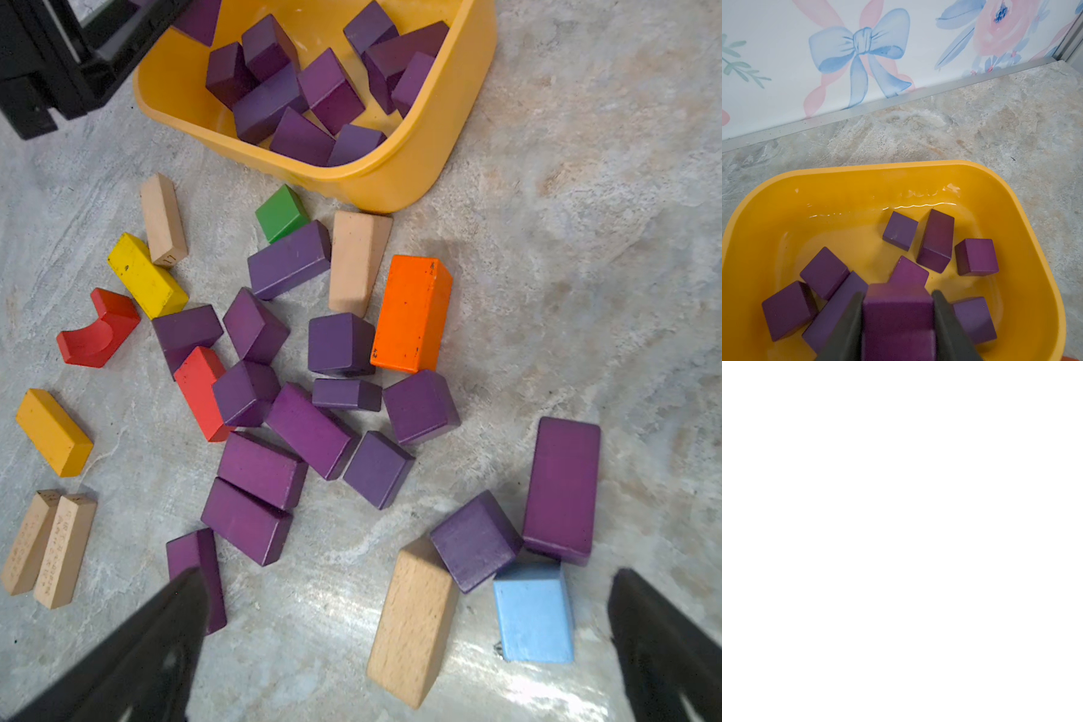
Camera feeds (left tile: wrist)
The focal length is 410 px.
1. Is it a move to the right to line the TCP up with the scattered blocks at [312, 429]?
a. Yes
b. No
b
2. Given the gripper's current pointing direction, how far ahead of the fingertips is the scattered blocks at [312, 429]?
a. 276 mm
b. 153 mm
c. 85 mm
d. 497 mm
b
